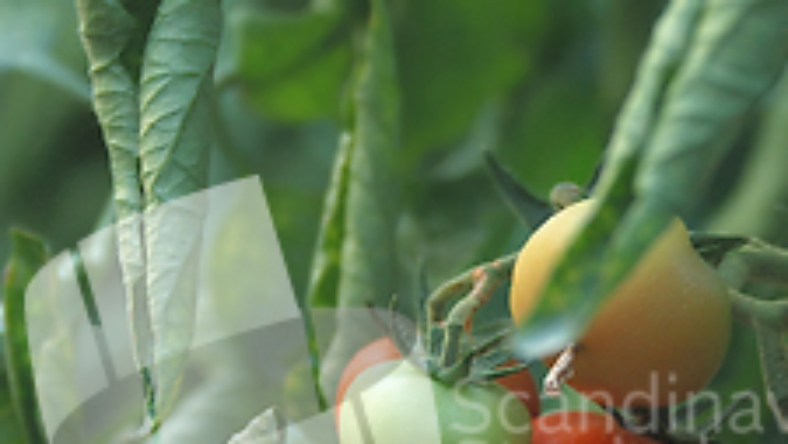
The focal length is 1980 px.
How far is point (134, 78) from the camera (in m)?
0.38
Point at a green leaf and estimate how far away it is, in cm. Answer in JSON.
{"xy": [106, 47], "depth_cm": 36.9}
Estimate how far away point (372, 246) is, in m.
0.49
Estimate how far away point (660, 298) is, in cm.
35.9
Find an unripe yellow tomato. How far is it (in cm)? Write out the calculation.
Location: (635, 316)
Opposite edges: (523, 249), (719, 365)
Apparent span = √((719 − 523)² + (365 − 249)²) = 228 px
True span ≈ 4.2 cm
Depth = focal length × true span ÷ apparent span = 1980 × 4.2 ÷ 228 = 36.5 cm
